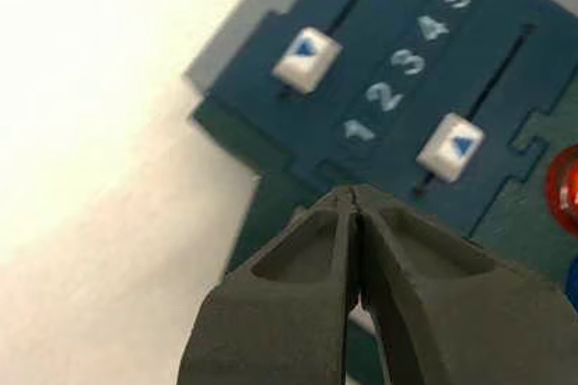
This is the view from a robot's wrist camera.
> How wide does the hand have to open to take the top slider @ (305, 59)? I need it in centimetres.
~1.5 centimetres
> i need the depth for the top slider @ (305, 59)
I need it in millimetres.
~193 millimetres
